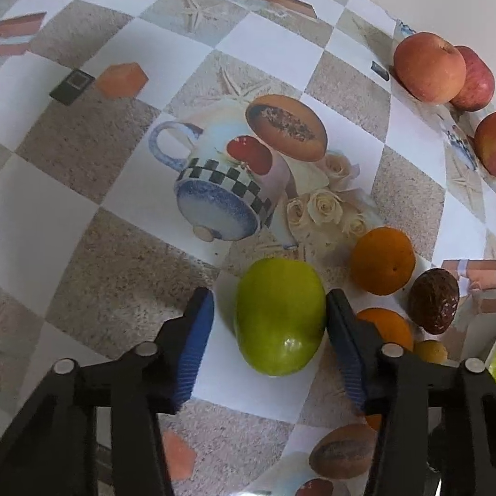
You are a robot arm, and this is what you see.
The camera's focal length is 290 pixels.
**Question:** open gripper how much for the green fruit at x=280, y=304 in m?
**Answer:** 0.035 metres

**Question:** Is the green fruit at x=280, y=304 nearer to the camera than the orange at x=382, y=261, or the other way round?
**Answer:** The green fruit

